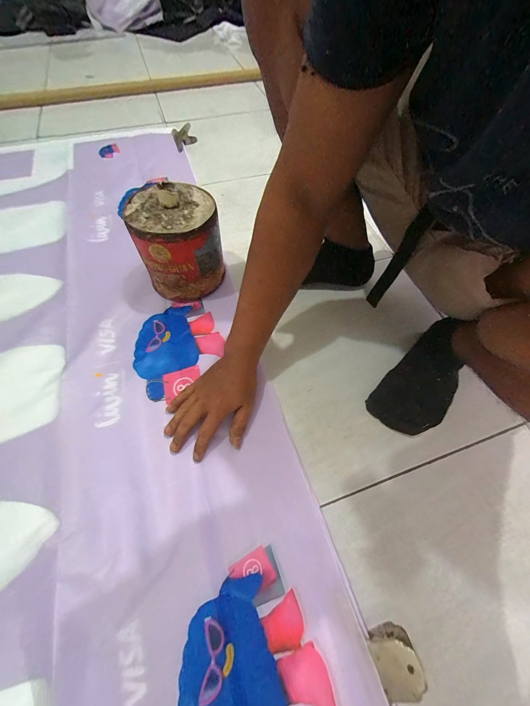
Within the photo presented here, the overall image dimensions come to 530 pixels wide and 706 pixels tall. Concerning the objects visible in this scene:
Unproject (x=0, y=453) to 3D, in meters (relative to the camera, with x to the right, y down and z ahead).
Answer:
(-0.377, 0.144, 0.370)

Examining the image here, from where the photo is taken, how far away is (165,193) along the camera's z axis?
39.3cm

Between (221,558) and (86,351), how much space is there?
0.385 m

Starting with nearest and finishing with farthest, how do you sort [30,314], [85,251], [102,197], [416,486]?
[416,486], [30,314], [85,251], [102,197]

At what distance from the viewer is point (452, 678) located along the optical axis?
0.290 meters

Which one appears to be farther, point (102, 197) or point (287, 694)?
point (102, 197)

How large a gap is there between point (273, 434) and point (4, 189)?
0.876 meters

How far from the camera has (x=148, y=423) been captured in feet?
1.312

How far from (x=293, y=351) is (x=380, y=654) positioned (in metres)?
0.391

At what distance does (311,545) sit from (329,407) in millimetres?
188

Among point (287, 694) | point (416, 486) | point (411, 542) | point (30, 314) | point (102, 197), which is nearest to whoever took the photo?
point (287, 694)

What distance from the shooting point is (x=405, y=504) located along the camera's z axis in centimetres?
36.6

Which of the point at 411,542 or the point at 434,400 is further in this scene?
the point at 434,400

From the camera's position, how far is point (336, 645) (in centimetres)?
29.1

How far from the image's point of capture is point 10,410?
400 mm

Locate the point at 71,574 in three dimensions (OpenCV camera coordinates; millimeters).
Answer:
(-229, 262, 308)

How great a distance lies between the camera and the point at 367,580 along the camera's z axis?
0.322m

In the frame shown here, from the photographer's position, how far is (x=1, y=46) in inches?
44.88

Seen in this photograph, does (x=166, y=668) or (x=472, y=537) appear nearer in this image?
(x=166, y=668)

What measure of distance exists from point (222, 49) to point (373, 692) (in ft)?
8.182

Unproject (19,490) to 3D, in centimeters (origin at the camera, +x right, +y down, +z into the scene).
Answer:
(-33.3, 18.7, 35.2)

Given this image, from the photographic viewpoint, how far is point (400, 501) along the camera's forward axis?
0.368 metres

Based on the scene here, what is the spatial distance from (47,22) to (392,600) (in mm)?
2597
